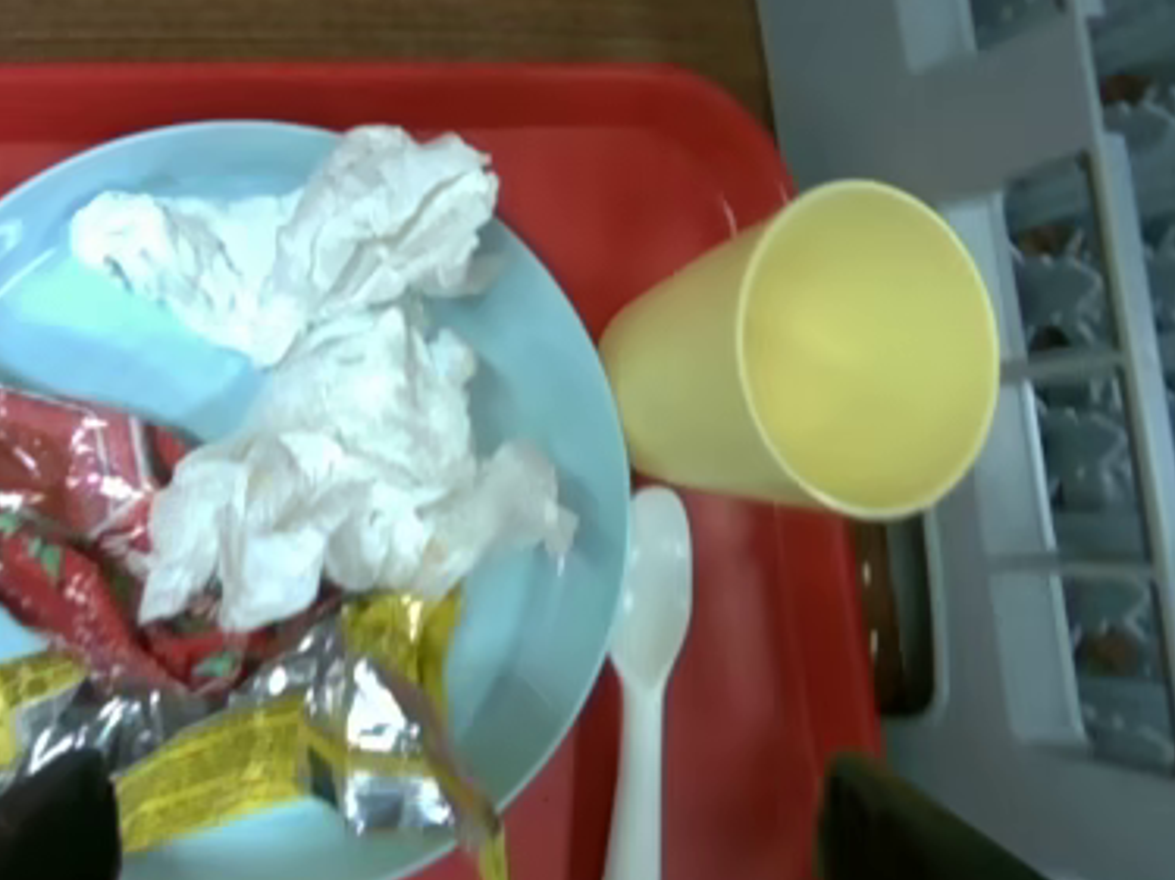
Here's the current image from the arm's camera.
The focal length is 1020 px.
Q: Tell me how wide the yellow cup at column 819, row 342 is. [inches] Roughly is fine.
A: 4 inches
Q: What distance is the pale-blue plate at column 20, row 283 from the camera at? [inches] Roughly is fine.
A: 9 inches
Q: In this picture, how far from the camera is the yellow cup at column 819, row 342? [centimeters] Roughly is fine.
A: 27 centimeters
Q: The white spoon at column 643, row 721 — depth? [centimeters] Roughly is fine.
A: 28 centimeters
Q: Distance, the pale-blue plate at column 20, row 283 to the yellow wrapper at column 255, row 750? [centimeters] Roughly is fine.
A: 12 centimeters
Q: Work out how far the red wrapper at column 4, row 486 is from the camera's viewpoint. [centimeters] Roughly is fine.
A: 21 centimeters
